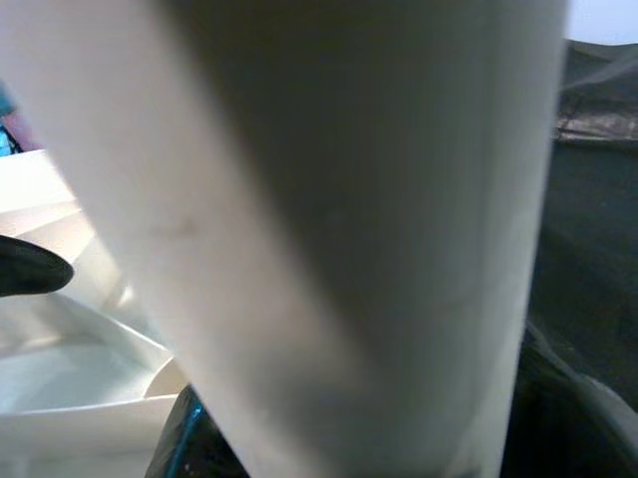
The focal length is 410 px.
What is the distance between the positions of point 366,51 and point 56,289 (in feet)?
0.543

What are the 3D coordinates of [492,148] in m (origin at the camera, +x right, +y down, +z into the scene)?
(0.033, -0.016, 0.077)

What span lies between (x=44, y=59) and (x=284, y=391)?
52 millimetres

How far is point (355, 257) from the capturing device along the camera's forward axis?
4.9 centimetres

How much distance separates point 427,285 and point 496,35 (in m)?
0.043

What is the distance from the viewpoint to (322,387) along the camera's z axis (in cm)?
5.5

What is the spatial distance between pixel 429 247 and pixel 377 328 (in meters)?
0.012

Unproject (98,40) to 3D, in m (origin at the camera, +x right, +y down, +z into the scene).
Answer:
(-0.024, -0.021, 0.043)

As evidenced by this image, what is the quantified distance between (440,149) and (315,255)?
20 mm

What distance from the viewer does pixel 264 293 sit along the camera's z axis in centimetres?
5.1

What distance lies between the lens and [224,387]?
0.061 meters

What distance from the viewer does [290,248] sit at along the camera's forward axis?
1.89 inches

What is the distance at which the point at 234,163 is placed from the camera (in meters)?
0.045

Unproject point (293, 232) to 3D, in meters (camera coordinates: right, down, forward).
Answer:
(-0.003, 0.000, 0.047)

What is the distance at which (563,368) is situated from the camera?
63mm

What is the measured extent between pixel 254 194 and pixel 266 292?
0.013m

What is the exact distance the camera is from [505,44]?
0.073 meters

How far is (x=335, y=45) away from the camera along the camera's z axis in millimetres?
41
